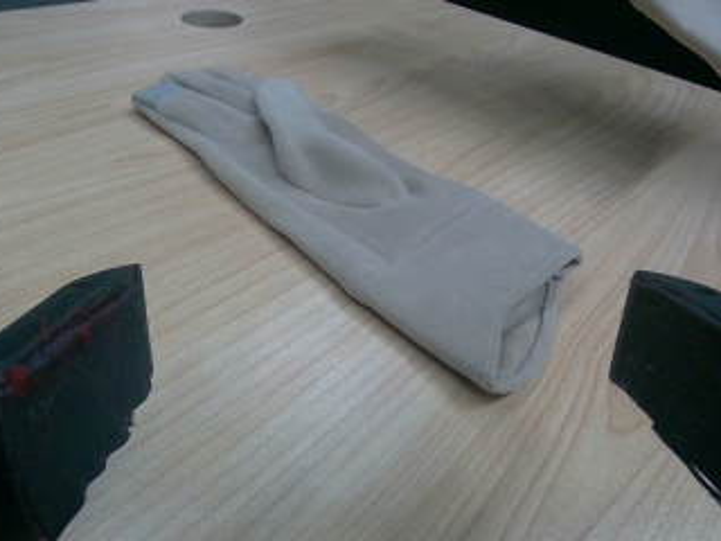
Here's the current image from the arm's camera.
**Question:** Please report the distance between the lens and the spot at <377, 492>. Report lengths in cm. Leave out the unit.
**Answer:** 12.7

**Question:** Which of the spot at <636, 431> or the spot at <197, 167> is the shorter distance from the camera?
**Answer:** spot at <636, 431>

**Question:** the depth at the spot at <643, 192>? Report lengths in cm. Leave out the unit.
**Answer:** 26.6

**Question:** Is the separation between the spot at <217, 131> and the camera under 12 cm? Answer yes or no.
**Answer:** no

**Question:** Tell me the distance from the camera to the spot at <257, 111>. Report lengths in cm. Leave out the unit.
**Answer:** 25.4

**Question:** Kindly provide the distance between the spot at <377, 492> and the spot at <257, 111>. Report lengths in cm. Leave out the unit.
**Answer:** 19.8

